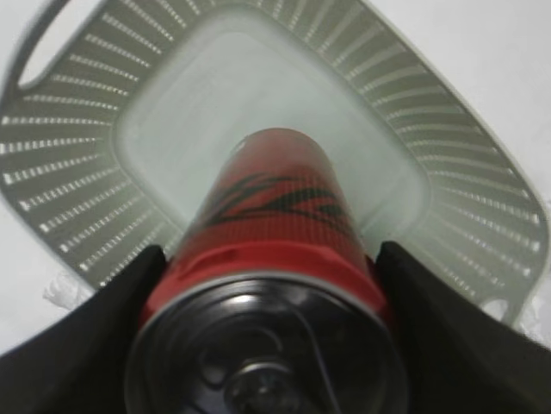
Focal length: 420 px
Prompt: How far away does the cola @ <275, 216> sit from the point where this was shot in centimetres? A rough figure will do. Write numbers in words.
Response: Ten centimetres

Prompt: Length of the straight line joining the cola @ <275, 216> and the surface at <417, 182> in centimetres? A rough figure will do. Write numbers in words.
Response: Seventeen centimetres

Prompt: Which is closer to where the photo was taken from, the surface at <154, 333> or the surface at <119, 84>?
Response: The surface at <154, 333>

